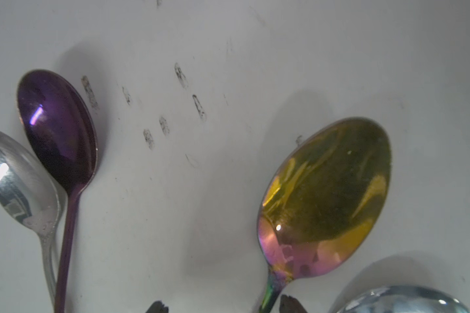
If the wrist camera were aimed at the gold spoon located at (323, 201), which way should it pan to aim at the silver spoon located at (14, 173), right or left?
left

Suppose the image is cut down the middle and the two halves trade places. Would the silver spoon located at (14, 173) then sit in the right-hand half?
yes

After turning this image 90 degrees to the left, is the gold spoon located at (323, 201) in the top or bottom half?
top

